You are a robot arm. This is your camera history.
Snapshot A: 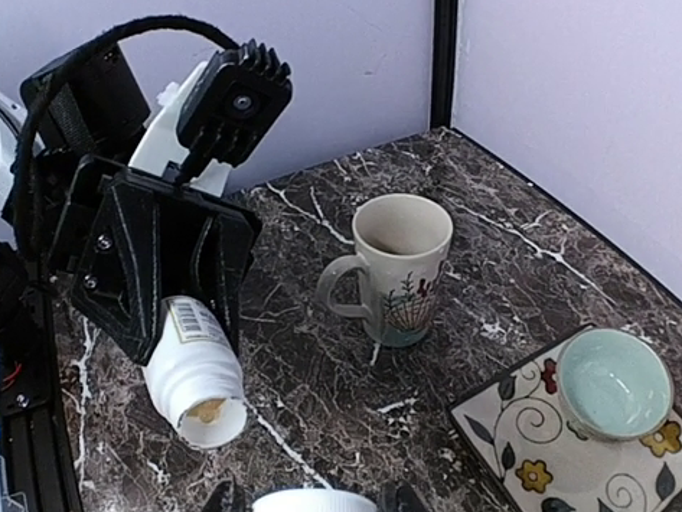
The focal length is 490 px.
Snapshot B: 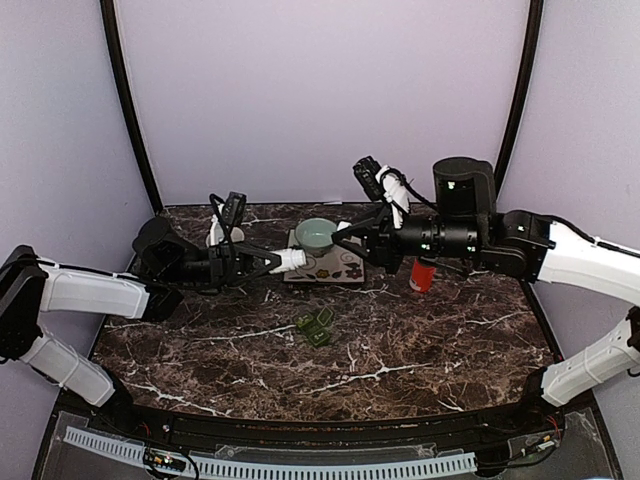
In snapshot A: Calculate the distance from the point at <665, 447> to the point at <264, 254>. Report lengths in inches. 20.3 in or so.
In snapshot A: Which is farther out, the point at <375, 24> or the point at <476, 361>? That would be the point at <375, 24>.
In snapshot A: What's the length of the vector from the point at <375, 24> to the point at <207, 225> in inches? They're about 25.6 in apart.
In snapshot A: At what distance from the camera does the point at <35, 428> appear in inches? I'd estimate 16.9 in.
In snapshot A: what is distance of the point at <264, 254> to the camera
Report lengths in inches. I'd say 24.7 in.
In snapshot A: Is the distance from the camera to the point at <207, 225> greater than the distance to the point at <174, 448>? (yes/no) no
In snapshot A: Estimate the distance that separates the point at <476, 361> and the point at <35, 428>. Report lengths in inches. roughly 18.6 in
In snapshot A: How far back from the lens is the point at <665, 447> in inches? That's 15.4 in.
